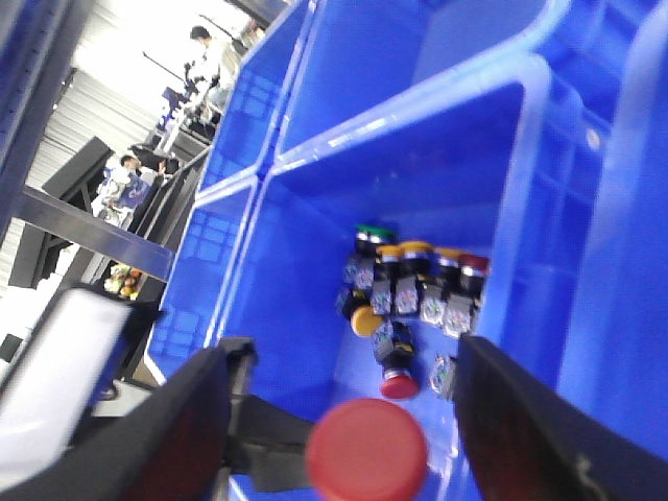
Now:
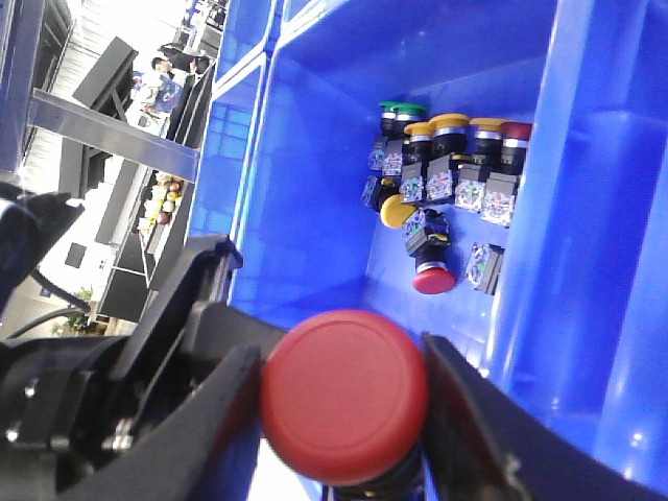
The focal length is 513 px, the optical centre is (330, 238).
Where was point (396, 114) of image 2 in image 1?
[368, 236]
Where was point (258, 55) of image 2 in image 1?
[249, 176]
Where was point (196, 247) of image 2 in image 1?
[226, 347]
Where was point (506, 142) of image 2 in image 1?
[464, 270]
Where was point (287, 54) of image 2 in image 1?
[278, 180]
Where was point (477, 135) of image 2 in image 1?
[439, 262]
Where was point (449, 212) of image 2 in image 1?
[414, 325]
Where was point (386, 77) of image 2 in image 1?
[362, 206]
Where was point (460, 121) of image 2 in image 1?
[425, 248]
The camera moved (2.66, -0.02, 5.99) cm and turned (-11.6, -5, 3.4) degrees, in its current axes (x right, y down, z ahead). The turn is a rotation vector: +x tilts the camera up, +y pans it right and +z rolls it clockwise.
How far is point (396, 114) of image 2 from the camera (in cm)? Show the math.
Same point in image 1: (368, 236)
Lens distortion: small
Corrected for the turn = (368, 236) rotated by (11.6, 5, -3.4) degrees = (412, 126)
Parallax in x = 412 - 396 = 16 px
Pixels from centre = 412 - 330 = 82 px
Depth = (focal length × move right - pixels from centre × move ahead) / parallax = (513 × 2.66 - 82 × 5.99) / 16 = (1364.58 - 491.18) / 16 = 873.4 / 16 = 54.6 cm
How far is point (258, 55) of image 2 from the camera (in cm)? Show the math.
Same point in image 1: (249, 176)
Lens distortion: small
Corrected for the turn = (249, 176) rotated by (11.6, 5, -3.4) degrees = (285, 72)
Parallax in x = 285 - 258 = 27 px
Pixels from centre = 285 - 330 = -45 px
Depth = (focal length × move right - pixels from centre × move ahead) / parallax = (513 × 2.66 - (-45) × 5.99) / 27 = (1364.58 - (-269.55)) / 27 = 1634.13 / 27 = 60.5 cm
